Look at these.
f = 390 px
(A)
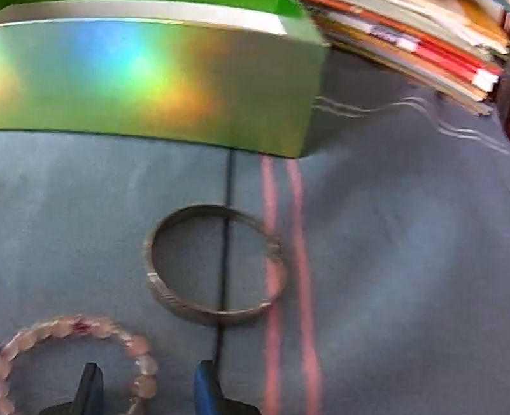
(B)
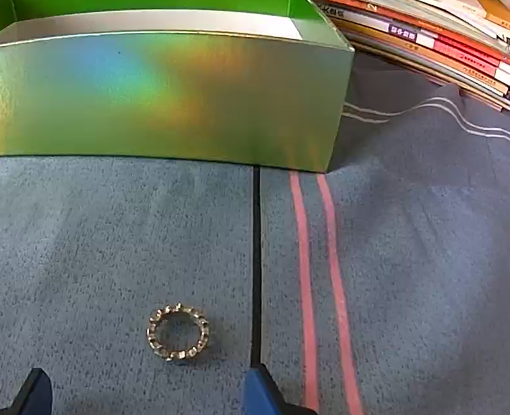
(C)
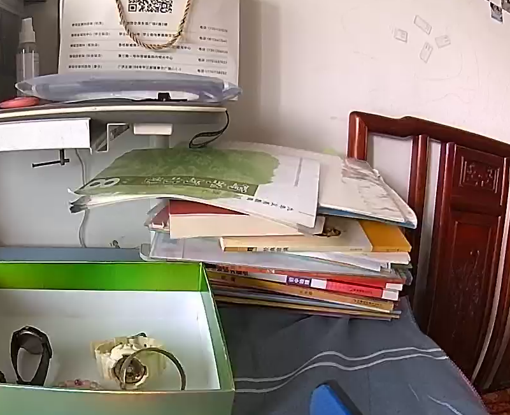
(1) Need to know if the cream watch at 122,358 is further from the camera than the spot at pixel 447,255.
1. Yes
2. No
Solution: 2
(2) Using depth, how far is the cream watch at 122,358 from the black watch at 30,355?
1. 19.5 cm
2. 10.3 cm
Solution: 2
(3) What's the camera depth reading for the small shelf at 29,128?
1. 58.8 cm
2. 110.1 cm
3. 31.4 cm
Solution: 3
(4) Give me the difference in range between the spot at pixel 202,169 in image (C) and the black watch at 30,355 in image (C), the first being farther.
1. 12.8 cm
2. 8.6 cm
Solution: 1
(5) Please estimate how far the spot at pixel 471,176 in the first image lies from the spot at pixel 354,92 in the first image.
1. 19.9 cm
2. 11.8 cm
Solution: 2
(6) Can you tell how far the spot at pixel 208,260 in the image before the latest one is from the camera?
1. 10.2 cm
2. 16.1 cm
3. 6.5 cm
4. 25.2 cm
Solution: 2
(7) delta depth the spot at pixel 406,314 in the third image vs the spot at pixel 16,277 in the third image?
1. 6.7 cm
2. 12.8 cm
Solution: 2
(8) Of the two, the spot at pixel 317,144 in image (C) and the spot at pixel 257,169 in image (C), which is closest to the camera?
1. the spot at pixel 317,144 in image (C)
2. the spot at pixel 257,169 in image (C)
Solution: 2
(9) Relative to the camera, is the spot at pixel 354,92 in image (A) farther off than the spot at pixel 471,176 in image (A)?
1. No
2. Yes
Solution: 2
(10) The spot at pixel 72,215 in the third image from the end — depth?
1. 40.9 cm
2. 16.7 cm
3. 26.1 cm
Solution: 2
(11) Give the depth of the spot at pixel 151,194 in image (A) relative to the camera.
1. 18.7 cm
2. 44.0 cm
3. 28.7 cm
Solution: 1
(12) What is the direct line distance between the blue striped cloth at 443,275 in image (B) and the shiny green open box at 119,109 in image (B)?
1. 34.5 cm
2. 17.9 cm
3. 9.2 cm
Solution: 2
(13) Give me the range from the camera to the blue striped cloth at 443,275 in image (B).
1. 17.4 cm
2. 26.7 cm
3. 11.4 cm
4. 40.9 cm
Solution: 1
